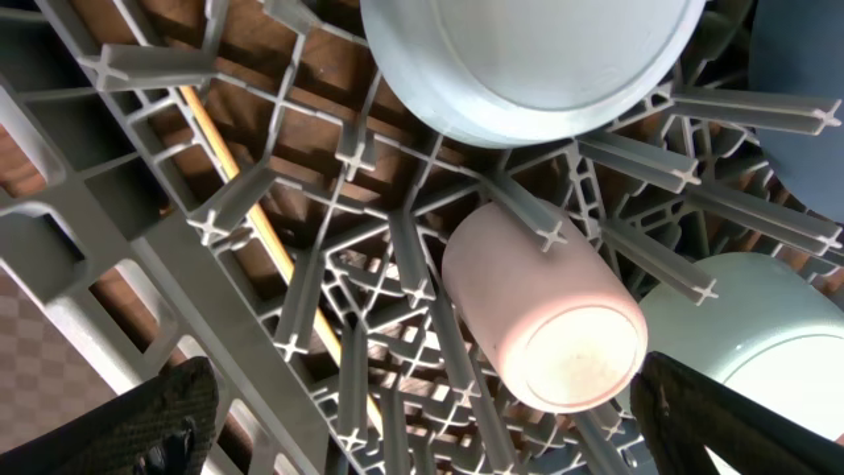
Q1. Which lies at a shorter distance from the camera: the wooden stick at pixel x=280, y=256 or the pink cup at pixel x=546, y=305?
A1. The pink cup

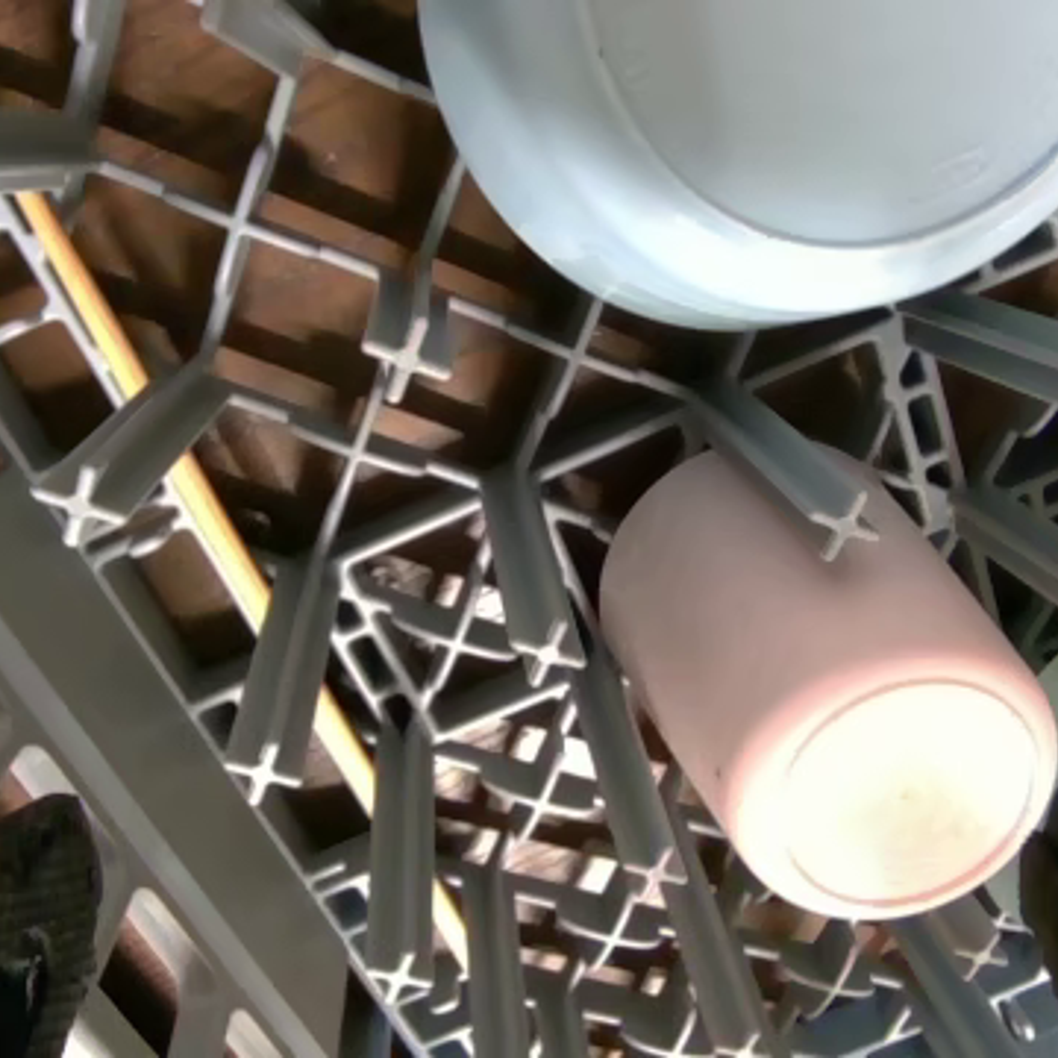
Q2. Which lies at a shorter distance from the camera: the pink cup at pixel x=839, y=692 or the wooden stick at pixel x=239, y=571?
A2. The pink cup

